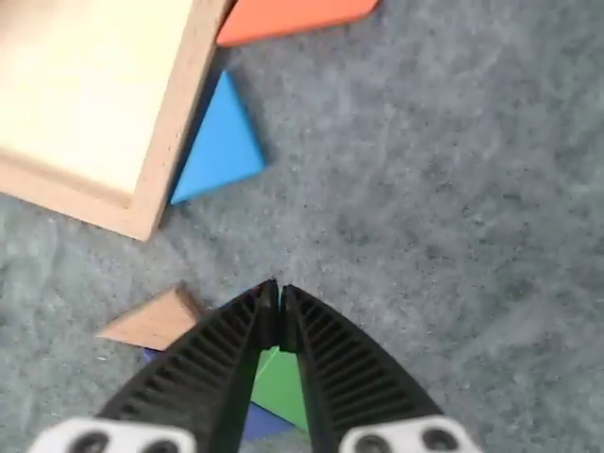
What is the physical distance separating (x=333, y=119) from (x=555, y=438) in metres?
0.158

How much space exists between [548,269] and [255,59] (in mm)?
130

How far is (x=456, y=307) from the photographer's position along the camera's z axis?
16.3cm

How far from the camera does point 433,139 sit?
14.9 cm

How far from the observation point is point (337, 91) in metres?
0.143

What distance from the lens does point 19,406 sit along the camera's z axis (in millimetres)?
167

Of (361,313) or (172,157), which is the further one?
(361,313)

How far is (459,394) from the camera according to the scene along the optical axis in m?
0.170

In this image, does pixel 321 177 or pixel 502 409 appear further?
pixel 502 409

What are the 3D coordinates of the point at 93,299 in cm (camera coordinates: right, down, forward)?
(-7.5, 2.9, 15.8)

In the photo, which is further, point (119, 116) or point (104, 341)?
point (104, 341)

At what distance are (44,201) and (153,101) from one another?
0.164 feet

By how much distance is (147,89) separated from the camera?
0.138 metres

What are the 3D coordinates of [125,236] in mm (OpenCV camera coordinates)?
(-61, 5, 153)

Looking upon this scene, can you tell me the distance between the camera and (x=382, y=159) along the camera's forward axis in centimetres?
14.9

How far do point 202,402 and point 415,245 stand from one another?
0.100m

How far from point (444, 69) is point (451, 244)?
61mm

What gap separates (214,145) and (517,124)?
10.3cm

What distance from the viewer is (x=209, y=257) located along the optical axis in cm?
15.5

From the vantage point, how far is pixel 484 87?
14.5 centimetres

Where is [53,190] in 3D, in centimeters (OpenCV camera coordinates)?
(-8.1, -1.0, 14.3)
